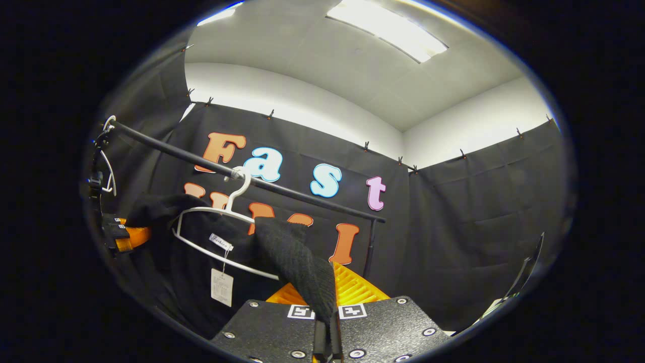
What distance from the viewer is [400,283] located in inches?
38.51

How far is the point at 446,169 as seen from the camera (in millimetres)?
1090

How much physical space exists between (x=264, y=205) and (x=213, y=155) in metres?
0.516

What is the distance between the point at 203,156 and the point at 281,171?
561 millimetres

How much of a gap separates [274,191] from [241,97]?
2.073 meters

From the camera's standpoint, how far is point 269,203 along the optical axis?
94.0 cm

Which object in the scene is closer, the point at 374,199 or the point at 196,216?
the point at 196,216

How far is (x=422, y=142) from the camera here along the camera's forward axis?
199.0 centimetres

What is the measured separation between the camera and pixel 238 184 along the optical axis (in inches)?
35.63

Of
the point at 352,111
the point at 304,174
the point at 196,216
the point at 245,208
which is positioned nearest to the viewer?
the point at 196,216

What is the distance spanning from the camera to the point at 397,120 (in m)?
2.422

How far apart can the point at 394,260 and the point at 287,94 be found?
2.542 metres

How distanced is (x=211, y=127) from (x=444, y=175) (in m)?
1.927

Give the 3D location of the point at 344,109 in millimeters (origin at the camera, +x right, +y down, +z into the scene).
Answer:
(322, -1333, 2219)

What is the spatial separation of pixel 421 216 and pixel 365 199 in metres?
0.534

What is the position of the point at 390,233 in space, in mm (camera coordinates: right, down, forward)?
(524, 426, 1139)

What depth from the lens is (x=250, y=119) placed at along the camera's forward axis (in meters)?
1.066

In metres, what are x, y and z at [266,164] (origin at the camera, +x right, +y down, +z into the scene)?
(-0.367, -0.152, 0.991)

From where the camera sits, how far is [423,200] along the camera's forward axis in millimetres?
1197

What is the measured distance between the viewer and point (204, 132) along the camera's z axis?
901 millimetres

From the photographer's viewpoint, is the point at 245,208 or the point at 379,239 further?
the point at 379,239

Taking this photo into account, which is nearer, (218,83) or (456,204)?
(456,204)

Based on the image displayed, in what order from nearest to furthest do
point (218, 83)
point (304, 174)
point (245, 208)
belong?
point (245, 208) < point (304, 174) < point (218, 83)
